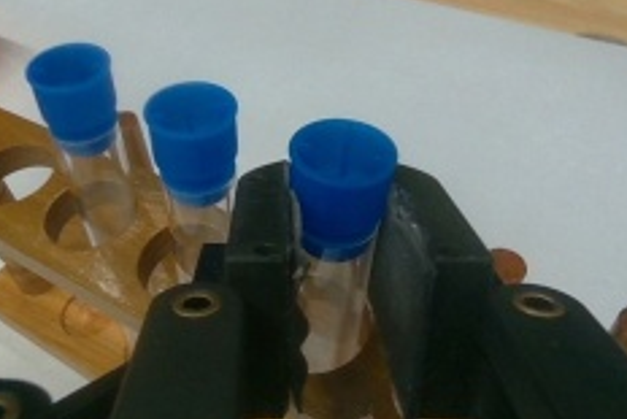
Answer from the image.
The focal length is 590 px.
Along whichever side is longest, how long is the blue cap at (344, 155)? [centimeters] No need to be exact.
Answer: About 2 centimeters
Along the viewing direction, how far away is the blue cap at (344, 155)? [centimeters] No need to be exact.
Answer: About 8 centimeters
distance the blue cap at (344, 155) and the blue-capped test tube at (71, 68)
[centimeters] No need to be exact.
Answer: About 7 centimeters
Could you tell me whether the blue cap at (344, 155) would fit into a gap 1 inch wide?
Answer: Yes
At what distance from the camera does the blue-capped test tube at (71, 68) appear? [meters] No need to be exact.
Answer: About 0.12 meters
